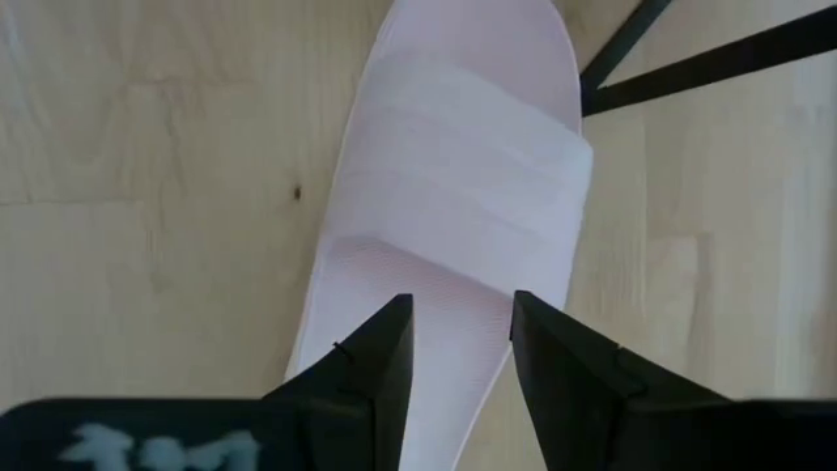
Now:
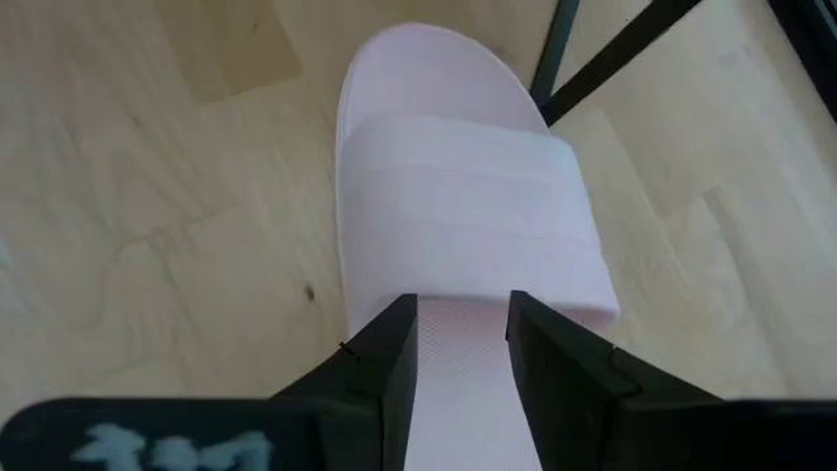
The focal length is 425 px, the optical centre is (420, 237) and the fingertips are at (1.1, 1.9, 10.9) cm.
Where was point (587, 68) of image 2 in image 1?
[649, 76]
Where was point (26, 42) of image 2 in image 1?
out of view
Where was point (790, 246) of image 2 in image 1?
[749, 308]
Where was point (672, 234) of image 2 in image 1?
[650, 259]
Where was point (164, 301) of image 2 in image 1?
[159, 150]
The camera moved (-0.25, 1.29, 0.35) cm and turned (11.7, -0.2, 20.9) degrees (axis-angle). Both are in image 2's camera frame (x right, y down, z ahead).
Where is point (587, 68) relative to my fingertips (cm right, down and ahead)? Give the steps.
Match in image 1: (649, 76)
Lens distortion: small
Corrected for the turn = (649, 76) rotated by (-11.7, 0.2, -20.9) degrees = (582, 102)
Disparity in y = 102 - 68 = 34 px
Pixels from centre = 102 - 237 = -135 px
Depth = (focal length * move down - pixels from centre * move ahead) / disparity = (425 * 1.29 - (-135) * 0.35) / 34 = (548.25 - (-47.25)) / 34 = 595.5 / 34 = 17.5 cm
Right of the camera = (x - centre x) * depth / focal length = (587 - 420) * 17.5 / 425 = 6.9 cm
Down from the camera = (y - centre y) * depth / focal length = (68 - 237) * 17.5 / 425 = -7.0 cm
Offset = (right, down, depth) - fingertips = (6.9, -7.0, 17.5) - (1.1, 1.9, 10.9) = (5.8, -8.9, 6.6) cm
Would closing now pinch that exact spot? no
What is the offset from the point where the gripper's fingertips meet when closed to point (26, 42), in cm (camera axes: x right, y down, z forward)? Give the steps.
Match in image 1: out of view, so can't triangulate
Estimated depth: about 16.6 cm
Right of the camera = (x - centre x) * depth / focal length = (26 - 420) * 16.6 / 425 = -15.4 cm
Down from the camera = (y - centre y) * depth / focal length = (42 - 237) * 16.6 / 425 = -7.6 cm
Offset = (right, down, depth) - fingertips = (-15.4, -7.6, 16.6) - (1.1, 1.9, 10.9) = (-16.5, -9.5, 5.7) cm
Would closing now pinch that exact spot? no
